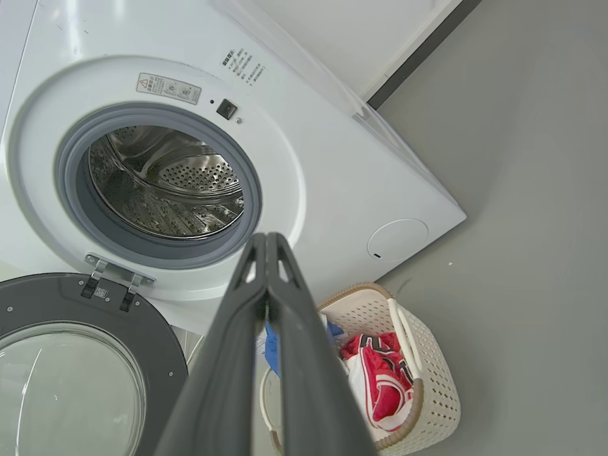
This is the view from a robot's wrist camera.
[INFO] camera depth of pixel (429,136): 83.1cm
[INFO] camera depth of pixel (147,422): 52.3cm
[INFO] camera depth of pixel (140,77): 38.2cm
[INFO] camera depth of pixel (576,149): 55.7cm
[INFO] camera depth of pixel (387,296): 50.3cm
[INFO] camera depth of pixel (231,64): 37.4cm
